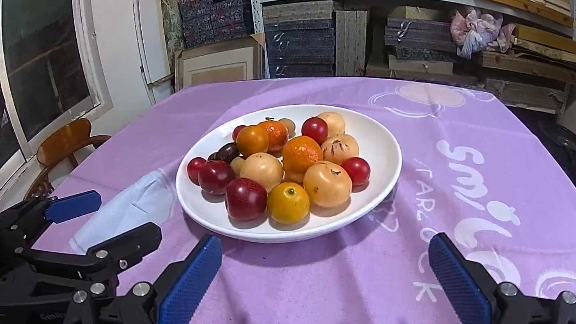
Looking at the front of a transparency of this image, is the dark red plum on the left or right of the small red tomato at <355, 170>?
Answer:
Left.
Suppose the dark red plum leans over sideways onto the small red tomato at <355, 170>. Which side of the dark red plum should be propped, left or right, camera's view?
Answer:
Right.
